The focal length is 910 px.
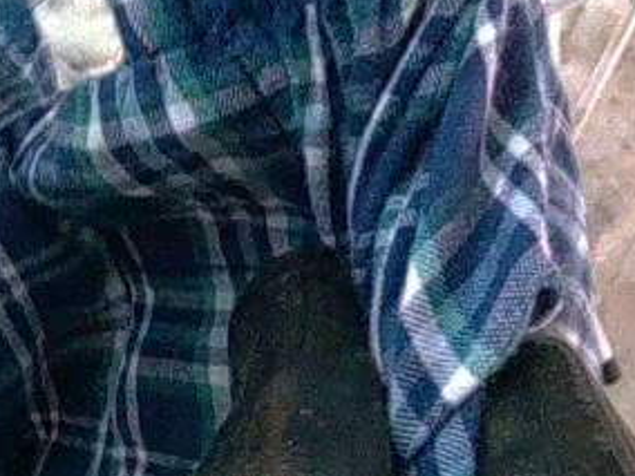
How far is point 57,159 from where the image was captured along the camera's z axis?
4.05 inches

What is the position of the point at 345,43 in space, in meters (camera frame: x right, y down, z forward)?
(0.003, -0.018, 0.086)

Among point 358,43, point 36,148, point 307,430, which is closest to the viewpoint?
point 307,430

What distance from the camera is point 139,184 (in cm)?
10.2

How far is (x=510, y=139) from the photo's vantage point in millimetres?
76

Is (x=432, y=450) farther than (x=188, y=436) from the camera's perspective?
No

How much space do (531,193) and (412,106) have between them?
0.043 ft

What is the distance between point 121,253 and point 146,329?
0.034 ft

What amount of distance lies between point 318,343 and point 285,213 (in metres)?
0.033

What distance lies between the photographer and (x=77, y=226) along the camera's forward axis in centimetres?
11.2

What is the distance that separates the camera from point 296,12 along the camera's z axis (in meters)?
0.089

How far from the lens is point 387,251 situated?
7.3cm

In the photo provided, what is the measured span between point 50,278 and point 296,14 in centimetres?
4.9

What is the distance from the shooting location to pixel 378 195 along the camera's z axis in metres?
0.078

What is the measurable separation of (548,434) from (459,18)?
0.037 meters

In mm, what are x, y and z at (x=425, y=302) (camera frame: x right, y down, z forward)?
(8, 5, 69)

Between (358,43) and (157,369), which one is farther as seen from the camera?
(157,369)

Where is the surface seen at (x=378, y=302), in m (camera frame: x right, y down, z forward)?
(0.005, 0.005, 0.071)

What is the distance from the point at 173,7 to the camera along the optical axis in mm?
93

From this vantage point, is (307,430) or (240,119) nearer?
(307,430)

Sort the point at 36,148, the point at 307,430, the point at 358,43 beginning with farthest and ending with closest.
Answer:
the point at 36,148, the point at 358,43, the point at 307,430

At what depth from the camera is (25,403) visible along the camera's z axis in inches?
4.69

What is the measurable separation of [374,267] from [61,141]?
4.6cm
